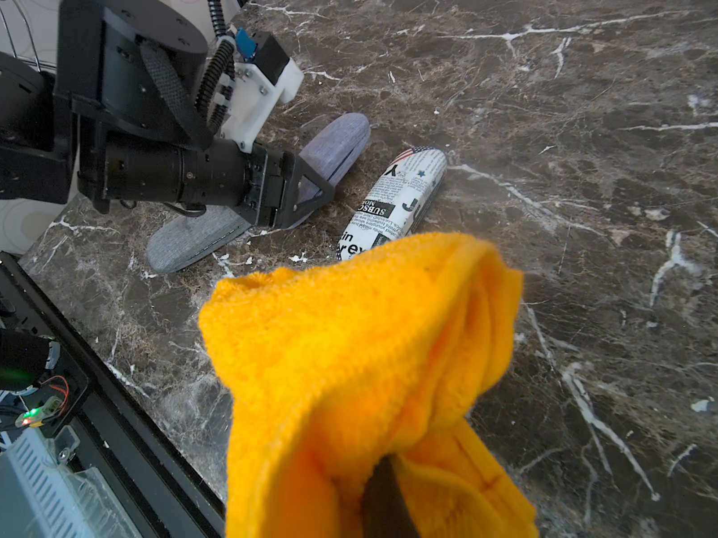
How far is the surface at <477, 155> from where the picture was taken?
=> around 351 mm
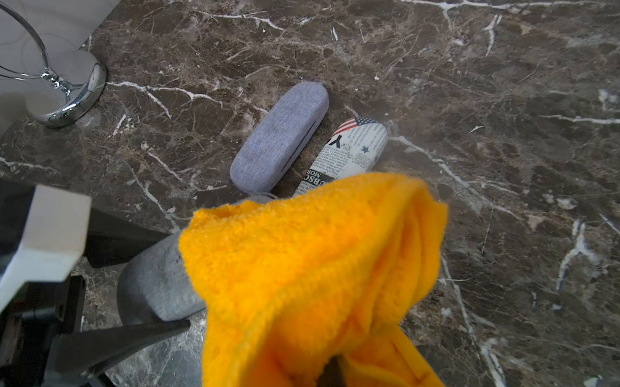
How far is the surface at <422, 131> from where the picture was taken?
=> around 313 mm
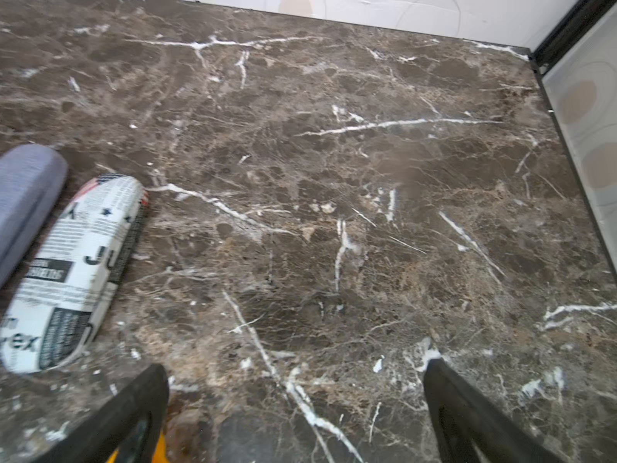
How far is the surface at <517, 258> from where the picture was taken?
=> around 283 mm
